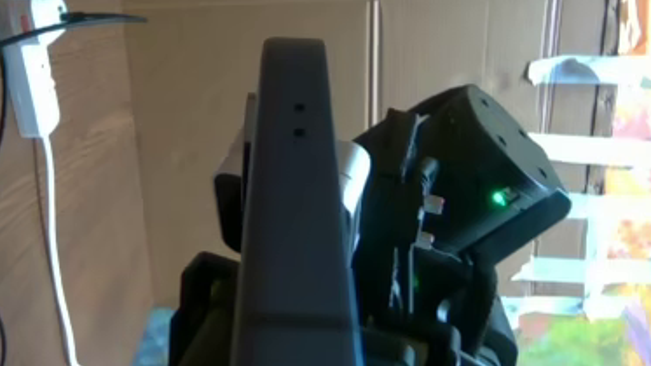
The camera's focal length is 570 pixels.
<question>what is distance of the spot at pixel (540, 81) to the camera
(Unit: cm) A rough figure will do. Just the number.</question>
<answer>105</answer>
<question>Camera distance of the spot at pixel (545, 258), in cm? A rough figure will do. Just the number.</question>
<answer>118</answer>
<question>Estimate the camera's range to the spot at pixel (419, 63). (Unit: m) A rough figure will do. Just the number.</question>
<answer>1.02</answer>
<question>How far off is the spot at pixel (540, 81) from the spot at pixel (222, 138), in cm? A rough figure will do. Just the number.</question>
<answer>58</answer>
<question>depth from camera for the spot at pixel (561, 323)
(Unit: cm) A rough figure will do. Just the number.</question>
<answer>124</answer>
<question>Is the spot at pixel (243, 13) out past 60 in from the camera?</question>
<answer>no</answer>
